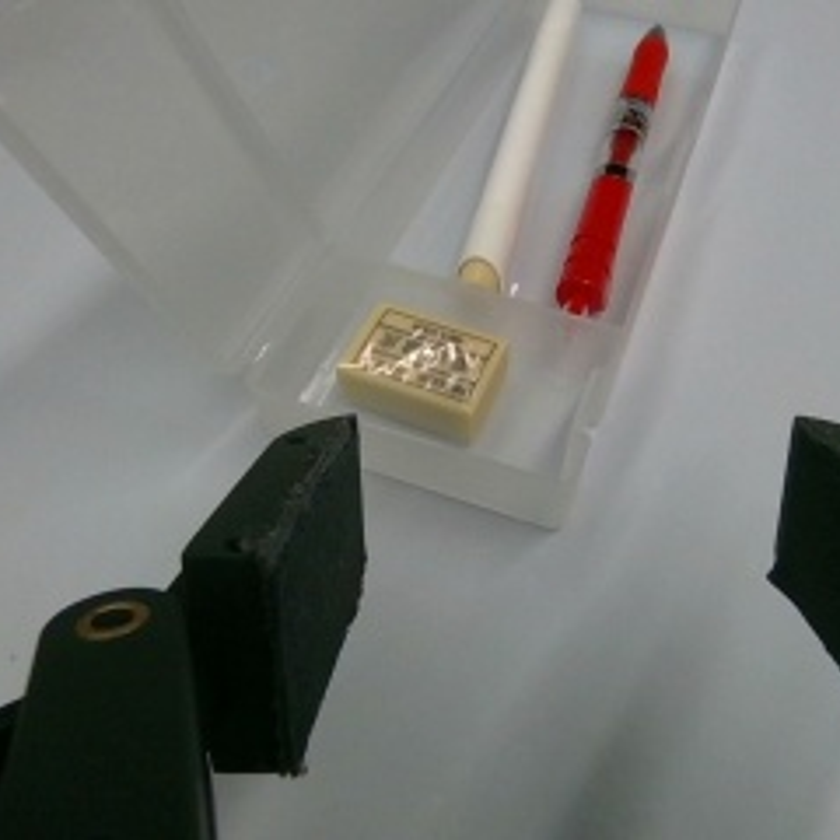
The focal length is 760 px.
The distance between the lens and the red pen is 18.1 cm.
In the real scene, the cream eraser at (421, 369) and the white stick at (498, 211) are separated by 5.7 cm, point to point.
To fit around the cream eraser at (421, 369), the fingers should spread 3.4 cm.
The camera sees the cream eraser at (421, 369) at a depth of 16.7 cm.
